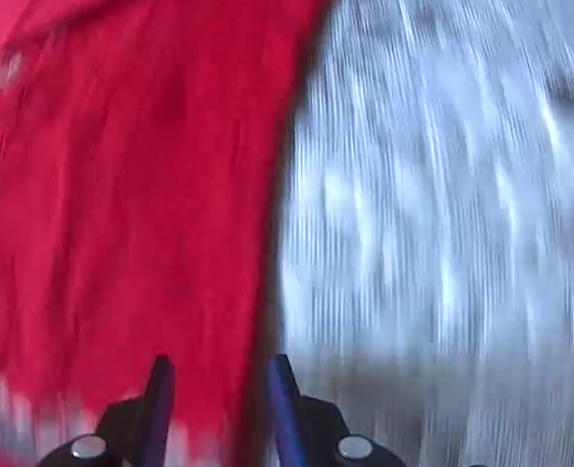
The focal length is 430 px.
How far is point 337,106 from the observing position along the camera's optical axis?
0.171 m

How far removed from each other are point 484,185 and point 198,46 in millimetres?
154

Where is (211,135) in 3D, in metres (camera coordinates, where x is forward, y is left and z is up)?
(0.179, 0.032, 0.043)

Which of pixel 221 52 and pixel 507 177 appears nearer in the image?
pixel 507 177

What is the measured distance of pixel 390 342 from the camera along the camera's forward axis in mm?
135

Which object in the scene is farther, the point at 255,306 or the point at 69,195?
the point at 69,195

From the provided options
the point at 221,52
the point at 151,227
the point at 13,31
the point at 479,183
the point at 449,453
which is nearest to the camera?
the point at 449,453

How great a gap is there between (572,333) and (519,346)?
22 millimetres

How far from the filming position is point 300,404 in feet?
0.307

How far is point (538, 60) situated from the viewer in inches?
6.03

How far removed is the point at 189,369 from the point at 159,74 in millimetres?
148

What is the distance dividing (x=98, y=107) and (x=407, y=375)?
0.196 meters

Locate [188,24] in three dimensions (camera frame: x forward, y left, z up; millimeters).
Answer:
(216, 51, 119)

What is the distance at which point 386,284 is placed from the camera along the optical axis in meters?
0.141

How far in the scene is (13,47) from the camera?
263 mm

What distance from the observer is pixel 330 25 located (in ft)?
0.629

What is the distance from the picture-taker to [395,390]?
0.429ft

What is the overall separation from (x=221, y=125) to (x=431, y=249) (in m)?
0.101

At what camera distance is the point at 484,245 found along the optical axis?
0.446 feet

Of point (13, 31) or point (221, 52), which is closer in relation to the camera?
point (221, 52)

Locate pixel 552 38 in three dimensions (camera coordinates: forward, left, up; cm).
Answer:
(15.6, -12.7, 9.1)

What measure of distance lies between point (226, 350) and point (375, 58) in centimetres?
13.7

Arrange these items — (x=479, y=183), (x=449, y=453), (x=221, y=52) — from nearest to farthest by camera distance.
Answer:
(x=449, y=453)
(x=479, y=183)
(x=221, y=52)
